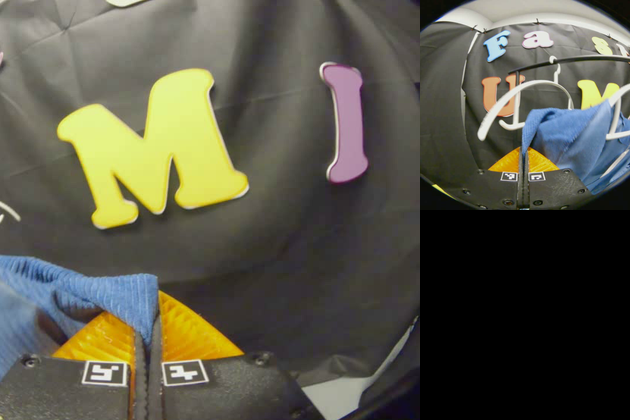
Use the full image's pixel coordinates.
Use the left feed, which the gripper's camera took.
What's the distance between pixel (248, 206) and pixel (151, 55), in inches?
About 16.4in.
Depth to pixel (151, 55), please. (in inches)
Approximately 16.3in.
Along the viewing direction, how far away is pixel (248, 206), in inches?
Roughly 18.8in from the viewpoint.
